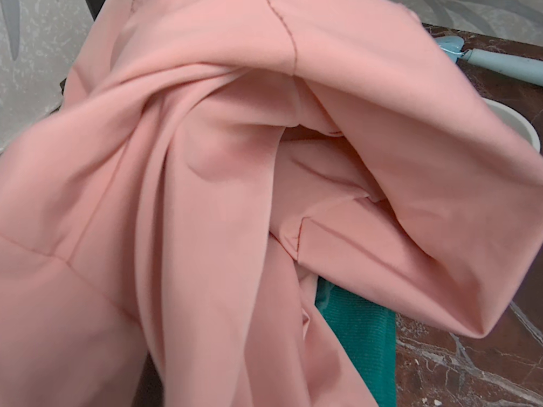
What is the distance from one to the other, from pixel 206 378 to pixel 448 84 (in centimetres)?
11.0

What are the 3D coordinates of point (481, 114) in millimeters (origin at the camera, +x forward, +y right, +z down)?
(129, 63, -27)

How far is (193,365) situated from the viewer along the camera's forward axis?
78mm

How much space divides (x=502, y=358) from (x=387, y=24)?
31.0cm

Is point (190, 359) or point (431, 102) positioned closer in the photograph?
point (190, 359)

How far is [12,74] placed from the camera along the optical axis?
19.46 inches

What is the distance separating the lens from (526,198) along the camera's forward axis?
0.479ft

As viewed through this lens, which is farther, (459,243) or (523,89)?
(523,89)

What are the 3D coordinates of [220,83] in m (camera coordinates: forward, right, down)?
(0.099, -0.015, -0.032)

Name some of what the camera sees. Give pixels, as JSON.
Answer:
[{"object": "teal jacket", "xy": [357, 344]}]

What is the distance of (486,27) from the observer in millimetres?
619

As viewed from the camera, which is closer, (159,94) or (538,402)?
(159,94)

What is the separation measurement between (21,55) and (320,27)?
23.30 inches

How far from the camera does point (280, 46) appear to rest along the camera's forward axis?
101mm

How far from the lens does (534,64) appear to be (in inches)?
19.47

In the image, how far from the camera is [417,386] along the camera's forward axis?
0.339 m

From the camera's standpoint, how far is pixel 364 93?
117mm

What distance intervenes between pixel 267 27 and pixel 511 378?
346 mm
